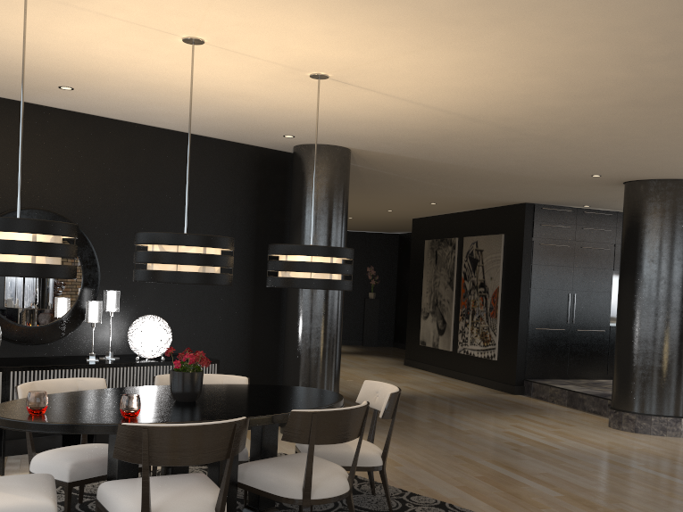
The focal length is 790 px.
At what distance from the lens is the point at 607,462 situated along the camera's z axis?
22.4 feet

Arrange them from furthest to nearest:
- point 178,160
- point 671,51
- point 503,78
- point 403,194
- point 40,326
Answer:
point 403,194
point 178,160
point 40,326
point 503,78
point 671,51

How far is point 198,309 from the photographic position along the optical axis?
23.6ft

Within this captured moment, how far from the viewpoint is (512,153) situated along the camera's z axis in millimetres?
7371

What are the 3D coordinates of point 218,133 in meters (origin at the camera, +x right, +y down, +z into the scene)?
(-1.09, -1.08, 7.07)

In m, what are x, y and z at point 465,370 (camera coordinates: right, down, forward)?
(1.98, 1.83, 12.47)

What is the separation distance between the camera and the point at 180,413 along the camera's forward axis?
3902mm

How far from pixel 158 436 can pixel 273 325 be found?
4371 mm

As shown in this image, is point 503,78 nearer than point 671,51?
No

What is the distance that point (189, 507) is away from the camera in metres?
3.54

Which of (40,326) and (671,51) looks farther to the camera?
(40,326)

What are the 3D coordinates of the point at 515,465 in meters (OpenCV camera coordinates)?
(1.47, 1.77, 6.54)

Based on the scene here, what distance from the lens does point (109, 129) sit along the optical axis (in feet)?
21.7

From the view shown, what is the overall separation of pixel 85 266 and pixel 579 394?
6470 mm

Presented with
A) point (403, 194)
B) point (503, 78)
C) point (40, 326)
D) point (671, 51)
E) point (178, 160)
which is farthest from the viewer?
point (403, 194)

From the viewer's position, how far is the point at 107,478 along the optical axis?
4067mm

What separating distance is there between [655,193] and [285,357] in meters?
4.34

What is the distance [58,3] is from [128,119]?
2.79 m

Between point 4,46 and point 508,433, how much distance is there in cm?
581

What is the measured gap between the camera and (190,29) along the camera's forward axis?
419cm

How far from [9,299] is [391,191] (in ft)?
19.0

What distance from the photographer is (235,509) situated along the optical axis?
418 centimetres

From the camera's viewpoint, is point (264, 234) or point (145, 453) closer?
point (145, 453)
